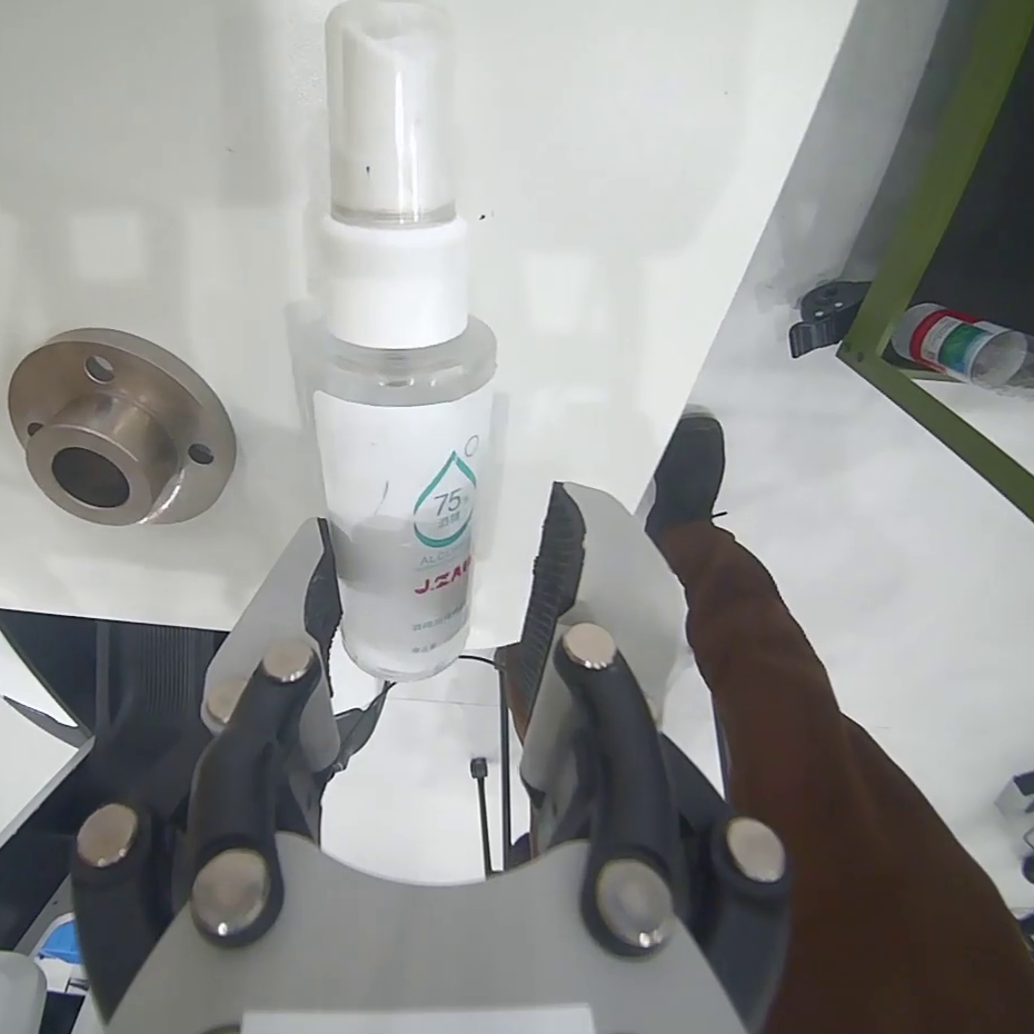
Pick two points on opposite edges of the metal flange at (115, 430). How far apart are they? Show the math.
Physical size ≈ 4.6 cm
Opposite edges: (27, 464), (213, 393)
Size in pixels = √((213 − 27)² + (464 − 393)²) = 199 px
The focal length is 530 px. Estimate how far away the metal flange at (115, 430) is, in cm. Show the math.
Depth = focal length × physical size ÷ size in pixels = 530 × 4.6 ÷ 199 = 12.3 cm
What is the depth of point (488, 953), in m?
0.052
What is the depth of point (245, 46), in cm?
8.9
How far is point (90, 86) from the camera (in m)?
0.093
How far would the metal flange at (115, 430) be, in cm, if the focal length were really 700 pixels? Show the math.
Depth = focal length × physical size ÷ size in pixels = 700 × 4.6 ÷ 199 = 16.2 cm
